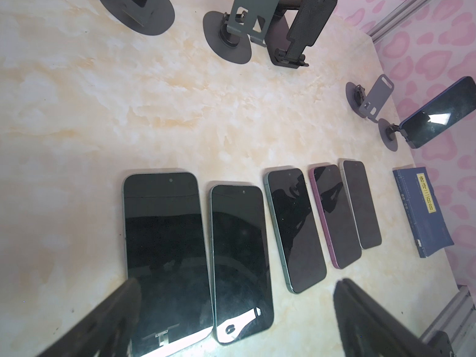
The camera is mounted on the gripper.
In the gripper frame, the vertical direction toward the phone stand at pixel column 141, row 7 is up.
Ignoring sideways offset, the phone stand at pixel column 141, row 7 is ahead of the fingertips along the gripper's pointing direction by 209 millimeters.
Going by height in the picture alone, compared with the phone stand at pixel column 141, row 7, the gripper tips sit lower.
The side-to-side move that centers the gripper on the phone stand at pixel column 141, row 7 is 98 millimeters to the left.
